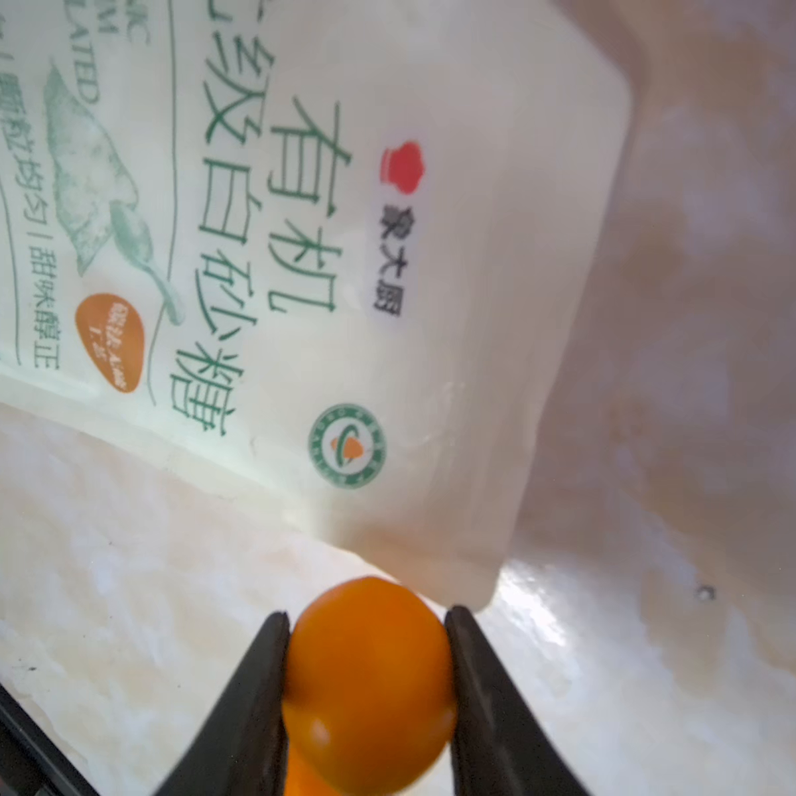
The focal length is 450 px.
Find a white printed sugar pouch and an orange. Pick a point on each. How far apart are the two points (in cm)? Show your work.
White printed sugar pouch: at (229, 230), depth: about 10.2 cm
Orange: at (370, 700), depth: about 7.3 cm
Difference in the image plane: about 8.7 cm
Depth difference = 10.2 - 7.3 = 2.9 cm
Total distance = sqrt(difference in the image plane^2 + depth difference^2) = sqrt(8.7^2 + 2.9^2) = 9.2 cm
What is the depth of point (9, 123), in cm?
10.4
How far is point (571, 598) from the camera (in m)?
0.103
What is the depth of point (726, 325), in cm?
8.2
